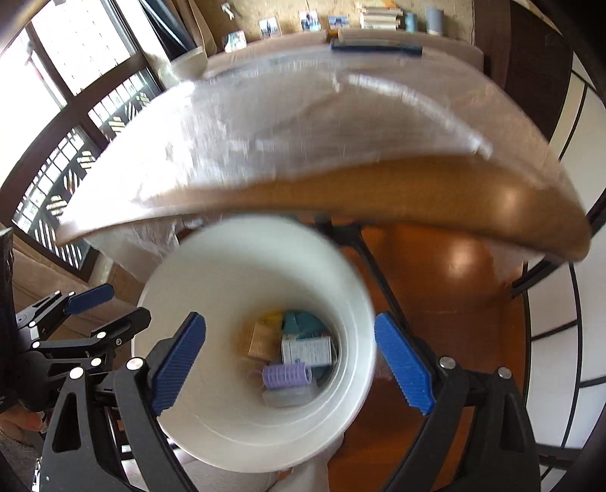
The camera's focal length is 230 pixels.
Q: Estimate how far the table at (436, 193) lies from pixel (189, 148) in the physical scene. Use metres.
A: 0.204 metres
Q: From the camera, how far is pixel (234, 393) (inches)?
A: 12.3 inches
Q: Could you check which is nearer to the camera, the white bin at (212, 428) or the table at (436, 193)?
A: The table
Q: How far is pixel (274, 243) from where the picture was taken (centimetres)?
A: 26.6 centimetres
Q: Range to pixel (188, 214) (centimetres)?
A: 14.9 centimetres
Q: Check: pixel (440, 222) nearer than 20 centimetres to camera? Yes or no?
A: Yes
